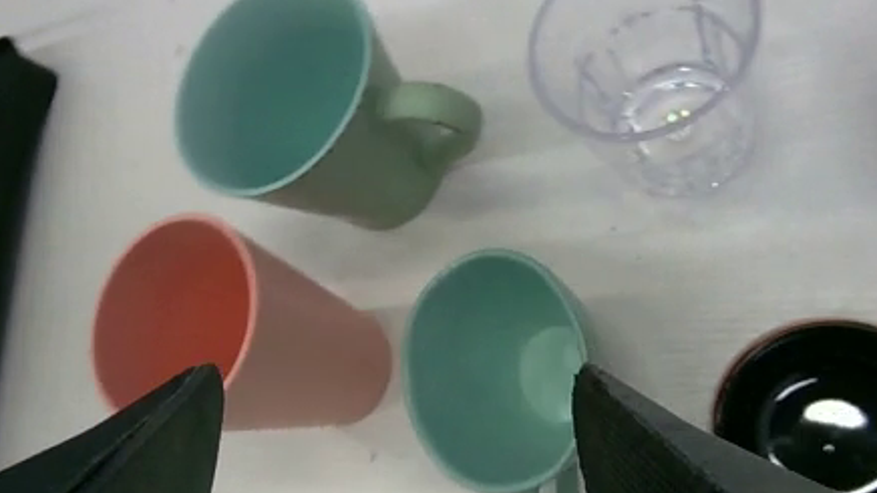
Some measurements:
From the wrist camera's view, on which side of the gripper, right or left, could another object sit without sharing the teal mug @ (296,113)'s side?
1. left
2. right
2
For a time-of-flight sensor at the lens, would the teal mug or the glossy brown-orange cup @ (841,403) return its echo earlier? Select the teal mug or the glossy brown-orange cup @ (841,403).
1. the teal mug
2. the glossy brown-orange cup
2
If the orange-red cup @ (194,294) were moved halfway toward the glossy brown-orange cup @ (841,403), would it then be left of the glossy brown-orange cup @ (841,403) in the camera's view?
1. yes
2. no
1
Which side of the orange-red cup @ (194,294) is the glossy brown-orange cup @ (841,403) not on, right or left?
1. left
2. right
1
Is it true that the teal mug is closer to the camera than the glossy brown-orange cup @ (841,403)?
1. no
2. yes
1
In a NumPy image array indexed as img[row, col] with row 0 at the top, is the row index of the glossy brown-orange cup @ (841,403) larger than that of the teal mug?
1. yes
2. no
1
